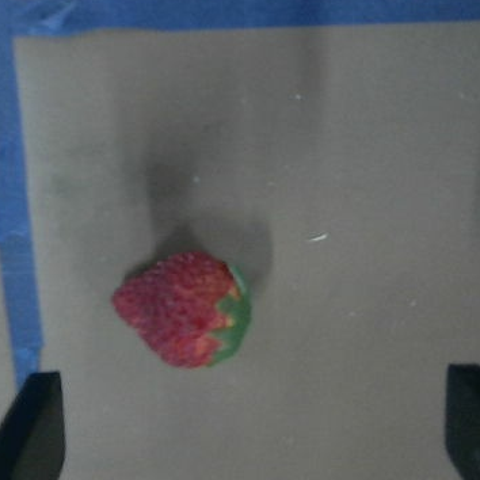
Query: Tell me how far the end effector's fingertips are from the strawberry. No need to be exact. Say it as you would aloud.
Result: Three centimetres
